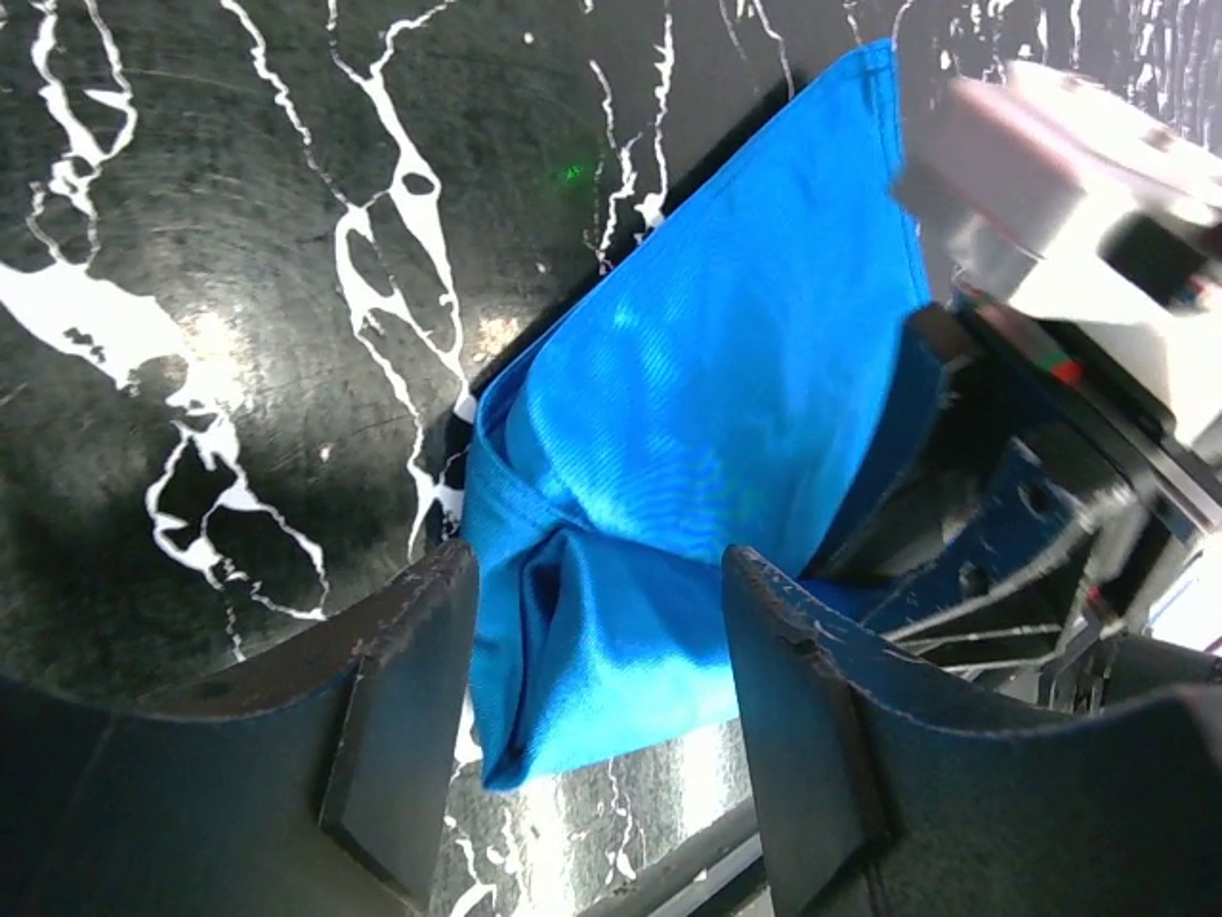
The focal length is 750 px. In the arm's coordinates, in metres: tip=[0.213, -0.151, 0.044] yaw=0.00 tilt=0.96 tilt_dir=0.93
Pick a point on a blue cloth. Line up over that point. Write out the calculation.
Blue cloth: at (694, 415)
Spot straight below the gripper: (518, 533)
Gap right in the picture ≈ 0.062 m
Gap up in the picture ≈ 0.024 m
Picture right, in the arm's axes = (cos(yaw), sin(yaw)) = (cos(0.00), sin(0.00)) = (1.000, 0.000)
Picture up, in the arm's axes = (-sin(yaw), cos(yaw)) = (0.000, 1.000)
Move = gap right × picture right + gap up × picture up = 0.062 × (1.000, 0.000) + 0.024 × (0.000, 1.000) = (0.062, 0.024) m
Goal = tip + move = (0.213, -0.151) + (0.062, 0.024) = (0.275, -0.127) m
Distance to move = √(0.062² + 0.024²) = 0.066 m
Lined up before moving (within 0.02 m)? 0.066 ≥ 0.02, so no
